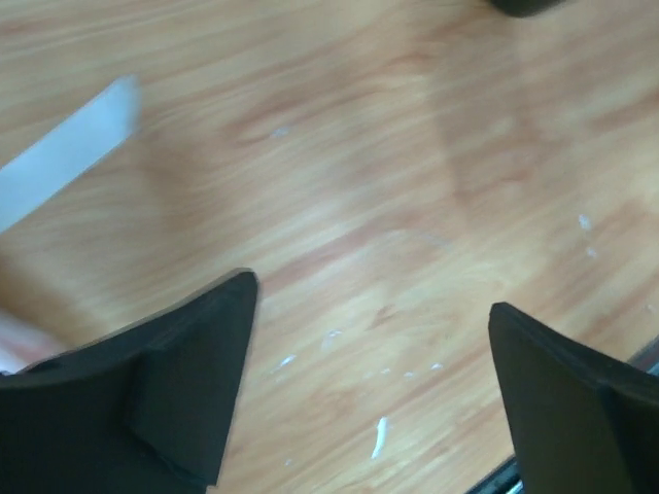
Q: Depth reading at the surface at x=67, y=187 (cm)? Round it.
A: 24
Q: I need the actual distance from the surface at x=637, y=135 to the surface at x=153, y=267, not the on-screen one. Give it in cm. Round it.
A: 43
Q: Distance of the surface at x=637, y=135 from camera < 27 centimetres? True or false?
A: False
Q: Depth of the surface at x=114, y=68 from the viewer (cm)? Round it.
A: 24
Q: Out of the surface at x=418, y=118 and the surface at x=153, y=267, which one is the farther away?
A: surface at x=418, y=118
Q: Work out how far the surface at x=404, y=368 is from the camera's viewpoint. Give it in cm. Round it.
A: 34
